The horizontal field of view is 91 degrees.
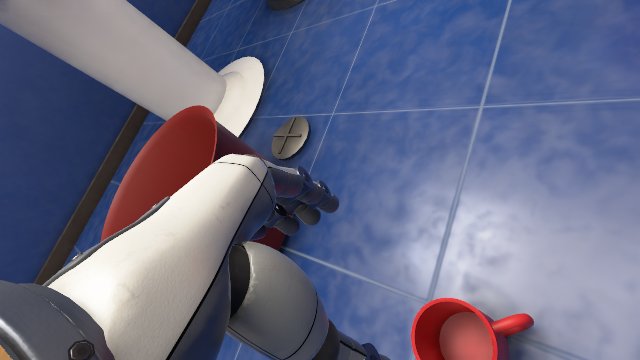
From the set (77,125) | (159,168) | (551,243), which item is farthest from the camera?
(77,125)

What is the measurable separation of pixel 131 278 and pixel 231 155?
7.5 centimetres

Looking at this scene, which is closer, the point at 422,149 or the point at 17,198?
the point at 422,149

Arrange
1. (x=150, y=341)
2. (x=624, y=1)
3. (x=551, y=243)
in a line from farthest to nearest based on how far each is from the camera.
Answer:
(x=624, y=1)
(x=551, y=243)
(x=150, y=341)

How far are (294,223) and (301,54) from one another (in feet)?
2.663

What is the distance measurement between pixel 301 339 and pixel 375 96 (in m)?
0.625

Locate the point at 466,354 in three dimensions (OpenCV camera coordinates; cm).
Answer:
(17.7, 21.1, 38.3)

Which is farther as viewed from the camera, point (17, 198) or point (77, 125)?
point (77, 125)

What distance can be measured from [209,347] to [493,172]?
0.476 m

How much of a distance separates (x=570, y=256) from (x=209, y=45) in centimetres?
153.6

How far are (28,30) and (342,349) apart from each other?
95.9 centimetres

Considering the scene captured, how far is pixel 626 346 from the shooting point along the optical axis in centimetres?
31.3

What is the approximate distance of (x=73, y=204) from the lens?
56.37 inches

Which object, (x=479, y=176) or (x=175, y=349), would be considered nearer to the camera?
(x=175, y=349)

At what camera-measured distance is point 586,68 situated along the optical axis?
17.44 inches

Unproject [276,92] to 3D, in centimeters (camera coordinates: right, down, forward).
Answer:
(-12.7, -25.5, 92.4)

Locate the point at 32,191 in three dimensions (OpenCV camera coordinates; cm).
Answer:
(-120.4, 4.8, 132.6)

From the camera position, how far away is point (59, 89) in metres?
1.355

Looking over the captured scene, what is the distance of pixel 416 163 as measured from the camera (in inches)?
21.38

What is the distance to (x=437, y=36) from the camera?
2.089 ft

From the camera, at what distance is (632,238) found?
13.50 inches

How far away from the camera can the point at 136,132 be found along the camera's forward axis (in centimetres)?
156.0

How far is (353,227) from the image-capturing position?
566 millimetres
